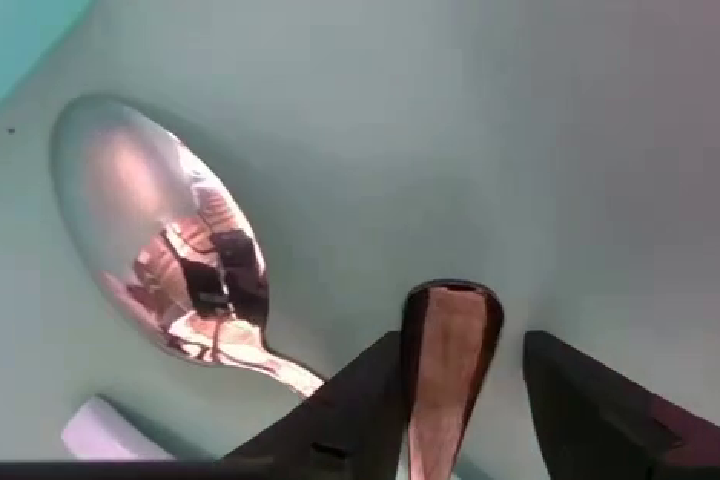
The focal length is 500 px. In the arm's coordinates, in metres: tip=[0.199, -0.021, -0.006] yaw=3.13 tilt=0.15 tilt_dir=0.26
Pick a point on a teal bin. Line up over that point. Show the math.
Teal bin: pixel (0, 32)
Going straight down, the gripper lands at: (478, 361)
Offset right in the picture ≈ -0.100 m
Offset up in the picture ≈ 0.065 m
Picture right, in the arm's axes = (cos(yaw), sin(yaw)) = (cos(3.13), sin(3.13)) = (-1.000, 0.012)
Picture up, in the arm's axes = (-sin(yaw), cos(yaw)) = (-0.012, -1.000)
Move = offset right × picture right + offset up × picture up = -0.100 × (-1.000, 0.012) + 0.065 × (-0.012, -1.000) = (0.099, -0.066) m
Target = tip + move = (0.199, -0.021) + (0.099, -0.066) = (0.298, -0.087) m
Length of the move = √(0.099² + (-0.066)²) = 0.119 m
Lined up already (within 0.02 m)? 0.119 ≥ 0.02, so no
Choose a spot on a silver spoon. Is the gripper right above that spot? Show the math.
Silver spoon: pixel (151, 213)
Going straight down, the gripper lands at: (478, 361)
Offset right in the picture ≈ -0.071 m
Offset up in the picture ≈ 0.030 m
Picture right, in the arm's axes = (cos(yaw), sin(yaw)) = (cos(3.13), sin(3.13)) = (-1.000, 0.012)
Picture up, in the arm's axes = (-sin(yaw), cos(yaw)) = (-0.012, -1.000)
Move = offset right × picture right + offset up × picture up = -0.071 × (-1.000, 0.012) + 0.030 × (-0.012, -1.000) = (0.071, -0.031) m
Target = tip + move = (0.199, -0.021) + (0.071, -0.031) = (0.270, -0.052) m
Length of the move = √(0.071² + (-0.031)²) = 0.077 m
Lined up (within 0.02 m)? 0.077 ≥ 0.02, so no
